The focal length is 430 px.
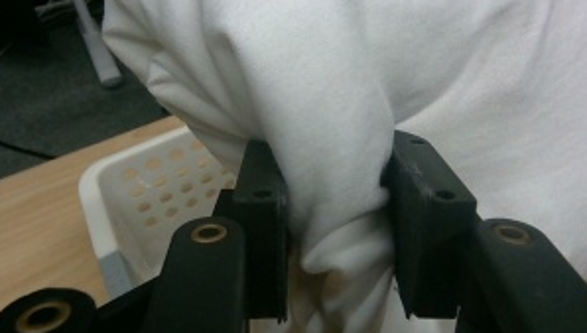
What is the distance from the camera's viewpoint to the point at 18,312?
0.195 feet

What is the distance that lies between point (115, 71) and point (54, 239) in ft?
4.058

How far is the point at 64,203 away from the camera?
0.328m

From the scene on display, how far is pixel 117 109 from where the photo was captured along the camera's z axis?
4.402ft

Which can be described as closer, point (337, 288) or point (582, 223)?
point (337, 288)

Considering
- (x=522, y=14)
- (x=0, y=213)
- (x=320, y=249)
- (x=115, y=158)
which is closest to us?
(x=320, y=249)

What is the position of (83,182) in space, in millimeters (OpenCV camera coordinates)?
(-115, 9, 235)

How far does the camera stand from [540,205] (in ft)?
0.359

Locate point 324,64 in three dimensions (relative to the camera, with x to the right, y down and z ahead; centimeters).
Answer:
(0.6, -2.0, 8.3)

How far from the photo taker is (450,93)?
0.103 metres

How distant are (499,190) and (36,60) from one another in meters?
1.781

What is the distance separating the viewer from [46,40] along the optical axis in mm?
1475

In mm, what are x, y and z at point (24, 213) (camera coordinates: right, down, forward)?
(-203, 36, 323)

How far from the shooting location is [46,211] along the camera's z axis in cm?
32.3

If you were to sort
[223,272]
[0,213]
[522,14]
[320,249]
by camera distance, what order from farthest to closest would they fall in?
[0,213]
[522,14]
[320,249]
[223,272]

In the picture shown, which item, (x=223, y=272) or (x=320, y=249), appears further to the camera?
(x=320, y=249)

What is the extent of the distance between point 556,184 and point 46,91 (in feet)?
5.234

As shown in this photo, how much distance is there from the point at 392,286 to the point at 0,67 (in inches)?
71.38

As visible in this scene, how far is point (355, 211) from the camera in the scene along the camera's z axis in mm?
89

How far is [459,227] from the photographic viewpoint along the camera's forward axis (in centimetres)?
7.2

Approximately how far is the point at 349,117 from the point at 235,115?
29 mm

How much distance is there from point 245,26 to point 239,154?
40 millimetres
